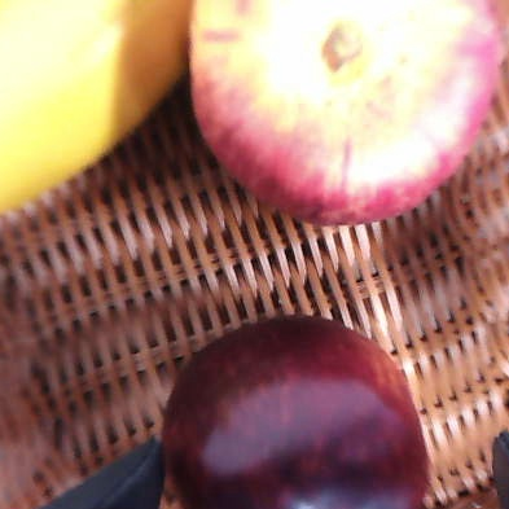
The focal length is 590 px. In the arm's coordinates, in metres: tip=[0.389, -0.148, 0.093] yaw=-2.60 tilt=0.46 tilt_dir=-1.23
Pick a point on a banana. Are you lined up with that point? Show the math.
Banana: pixel (23, 104)
Spot straight below the gripper: (335, 452)
Error right in the image ≈ -0.066 m
Error up in the image ≈ 0.073 m
Image right, in the arm's axes = (cos(yaw), sin(yaw)) = (cos(-2.60), sin(-2.60)) = (-0.857, -0.516)
Image up, in the arm's axes = (-sin(yaw), cos(yaw)) = (0.516, -0.857)
Move = error right × image right + error up × image up = -0.066 × (-0.857, -0.516) + 0.073 × (0.516, -0.857) = (0.094, -0.029) m
Goal = tip + move = (0.389, -0.148) + (0.094, -0.029) = (0.483, -0.177) m
Distance to move = √(0.094² + (-0.029)²) = 0.098 m
Lined up (within 0.02 m)? 0.098 ≥ 0.02, so no
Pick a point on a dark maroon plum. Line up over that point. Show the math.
Dark maroon plum: pixel (297, 474)
Spot straight below the gripper: (335, 452)
Error right in the image ≈ -0.008 m
Error up in the image ≈ -0.003 m
Image right, in the arm's axes = (cos(yaw), sin(yaw)) = (cos(-2.60), sin(-2.60)) = (-0.857, -0.516)
Image up, in the arm's axes = (-sin(yaw), cos(yaw)) = (0.516, -0.857)
Move = error right × image right + error up × image up = -0.008 × (-0.857, -0.516) + (-0.003) × (0.516, -0.857) = (0.005, 0.007) m
Goal = tip + move = (0.389, -0.148) + (0.005, 0.007) = (0.394, -0.141) m
Distance to move = √(0.005² + 0.007²) = 0.009 m
Lined up to begin with (within 0.02 m)? 0.009 < 0.02, so yes
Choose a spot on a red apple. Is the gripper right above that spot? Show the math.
Red apple: pixel (339, 104)
Spot straight below the gripper: (335, 452)
Error right in the image ≈ 0.000 m
Error up in the image ≈ 0.070 m
Image right, in the arm's axes = (cos(yaw), sin(yaw)) = (cos(-2.60), sin(-2.60)) = (-0.857, -0.516)
Image up, in the arm's axes = (-sin(yaw), cos(yaw)) = (0.516, -0.857)
Move = error right × image right + error up × image up = 0.000 × (-0.857, -0.516) + 0.070 × (0.516, -0.857) = (0.036, -0.060) m
Goal = tip + move = (0.389, -0.148) + (0.036, -0.060) = (0.425, -0.208) m
Distance to move = √(0.036² + (-0.060)²) = 0.070 m
Lined up (within 0.02 m)? 0.070 ≥ 0.02, so no
